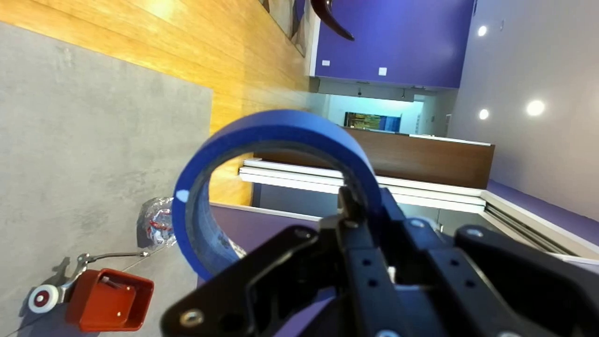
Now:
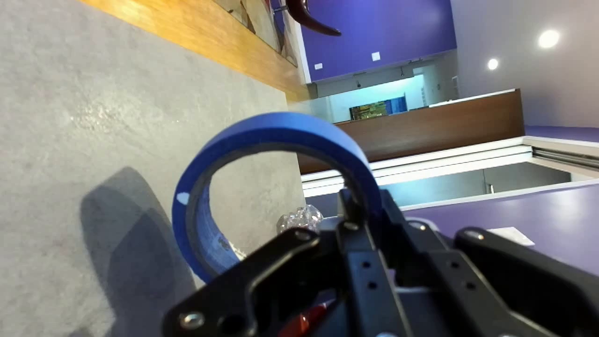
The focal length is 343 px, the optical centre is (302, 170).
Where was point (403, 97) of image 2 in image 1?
[399, 118]
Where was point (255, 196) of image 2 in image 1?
[118, 175]
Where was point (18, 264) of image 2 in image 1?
out of view
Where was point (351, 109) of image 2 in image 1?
[347, 114]
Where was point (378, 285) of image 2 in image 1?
on the gripper
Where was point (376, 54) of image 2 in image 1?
[383, 69]
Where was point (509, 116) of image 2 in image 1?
[478, 168]
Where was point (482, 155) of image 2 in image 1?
[443, 195]
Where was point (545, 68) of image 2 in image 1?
[525, 134]
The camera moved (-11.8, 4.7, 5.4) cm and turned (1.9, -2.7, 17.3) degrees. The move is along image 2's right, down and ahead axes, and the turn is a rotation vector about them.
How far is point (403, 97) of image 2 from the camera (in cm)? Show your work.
In image 1: (399, 118)
Lens distortion: small
With the camera's turn undone = (399, 118) rotated by (-1.9, 2.7, -17.3) degrees = (397, 100)
Parallax in x = 397 - 403 = -6 px, too small to triangulate
Estimated depth ≈ 574.4 cm
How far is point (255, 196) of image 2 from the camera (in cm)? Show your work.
In image 1: (118, 175)
Lens distortion: small
With the camera's turn undone = (118, 175) rotated by (-1.9, 2.7, -17.3) degrees = (149, 237)
Parallax in x = 149 - 255 = -106 px
Pixels from centre = 149 - 302 = -153 px
Depth = (focal length · move right - pixels from centre · move ahead) / parallax = (343 · (-11.8) - (-153) · 5.4) / (-106) = (-4047.4 - (-826.2)) / (-106) = -3221.2 / (-106) = 30.4 cm
